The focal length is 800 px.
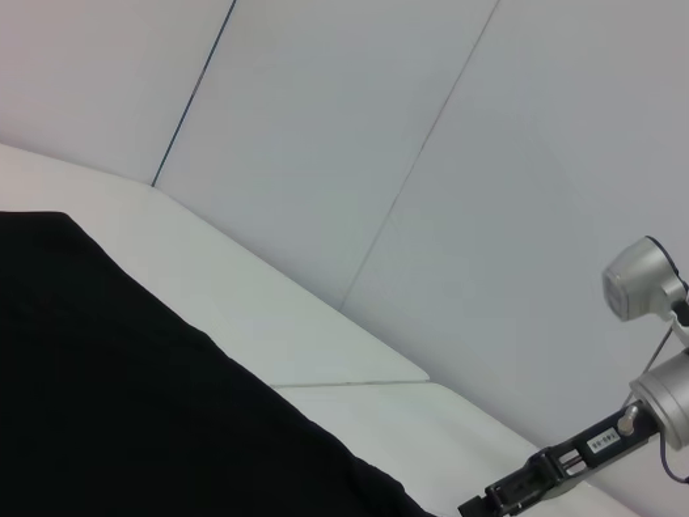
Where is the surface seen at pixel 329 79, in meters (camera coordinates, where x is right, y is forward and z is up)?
(-0.022, 1.141, 0.254)

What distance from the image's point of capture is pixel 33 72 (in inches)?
41.44

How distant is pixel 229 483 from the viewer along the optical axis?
0.504 metres

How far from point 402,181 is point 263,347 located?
383mm

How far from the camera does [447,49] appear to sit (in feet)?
3.494

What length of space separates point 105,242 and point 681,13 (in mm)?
698

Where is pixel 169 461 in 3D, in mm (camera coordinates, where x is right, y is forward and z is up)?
(-109, 492, -126)

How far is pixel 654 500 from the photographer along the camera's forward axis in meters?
0.916

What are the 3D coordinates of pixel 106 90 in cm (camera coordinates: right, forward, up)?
(-33.7, 113.8, 23.7)

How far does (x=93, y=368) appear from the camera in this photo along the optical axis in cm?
55.8

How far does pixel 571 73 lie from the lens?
98.9cm

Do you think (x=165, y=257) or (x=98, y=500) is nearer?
(x=98, y=500)

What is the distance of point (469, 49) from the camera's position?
1.051 metres

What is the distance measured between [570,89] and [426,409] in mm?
428

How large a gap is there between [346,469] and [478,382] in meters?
0.454

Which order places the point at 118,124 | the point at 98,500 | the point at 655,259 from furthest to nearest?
the point at 118,124 → the point at 655,259 → the point at 98,500

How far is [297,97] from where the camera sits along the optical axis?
116.3 centimetres

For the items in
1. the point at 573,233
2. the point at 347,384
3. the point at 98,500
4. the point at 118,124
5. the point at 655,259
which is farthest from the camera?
the point at 118,124

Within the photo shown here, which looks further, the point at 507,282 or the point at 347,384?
the point at 507,282

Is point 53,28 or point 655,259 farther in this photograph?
point 53,28

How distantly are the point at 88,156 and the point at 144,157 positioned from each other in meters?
0.095

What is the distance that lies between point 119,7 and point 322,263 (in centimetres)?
44.5

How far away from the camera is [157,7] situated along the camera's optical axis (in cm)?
113.4
